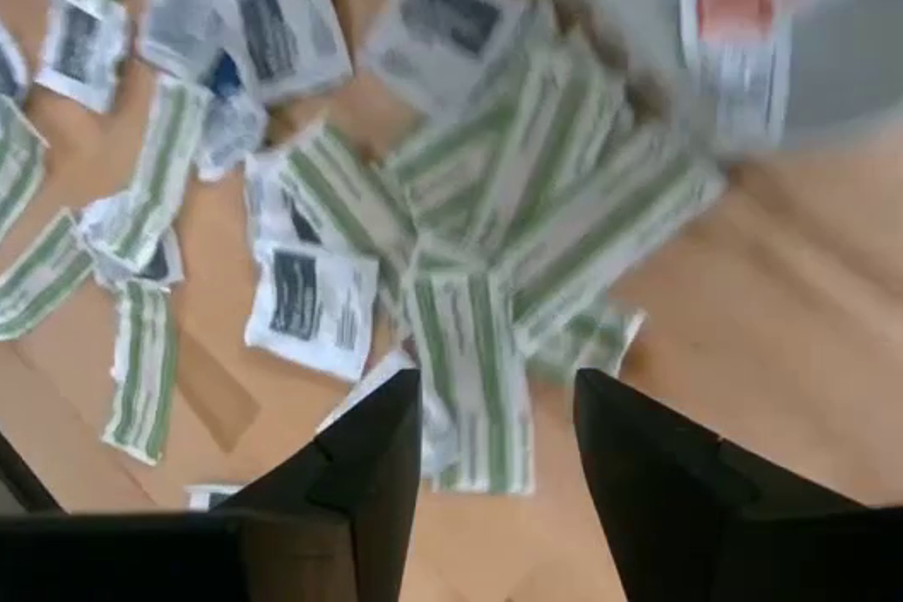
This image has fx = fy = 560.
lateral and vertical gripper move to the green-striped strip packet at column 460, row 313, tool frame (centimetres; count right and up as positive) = -1, -2
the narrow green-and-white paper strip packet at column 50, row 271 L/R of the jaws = left
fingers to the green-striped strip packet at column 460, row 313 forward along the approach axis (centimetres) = 9
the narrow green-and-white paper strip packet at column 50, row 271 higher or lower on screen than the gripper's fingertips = higher
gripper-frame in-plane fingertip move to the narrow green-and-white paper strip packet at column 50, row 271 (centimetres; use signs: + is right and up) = -22, -3
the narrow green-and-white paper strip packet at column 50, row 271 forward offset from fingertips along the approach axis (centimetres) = 17
